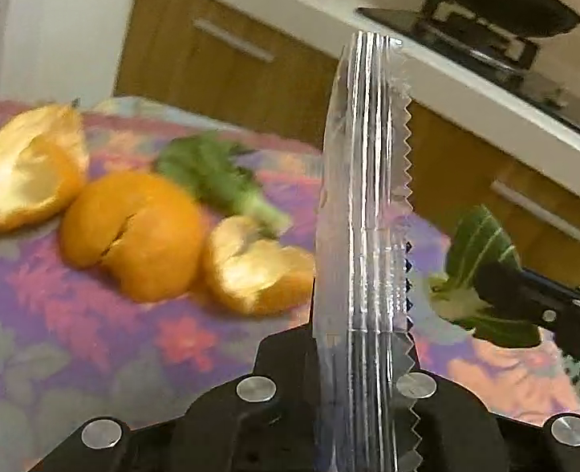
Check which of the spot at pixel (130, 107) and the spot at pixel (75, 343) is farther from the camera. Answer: the spot at pixel (130, 107)
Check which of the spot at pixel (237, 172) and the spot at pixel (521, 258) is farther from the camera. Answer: the spot at pixel (521, 258)
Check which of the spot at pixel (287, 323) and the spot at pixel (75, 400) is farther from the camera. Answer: the spot at pixel (287, 323)
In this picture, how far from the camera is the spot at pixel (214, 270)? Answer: about 11 inches
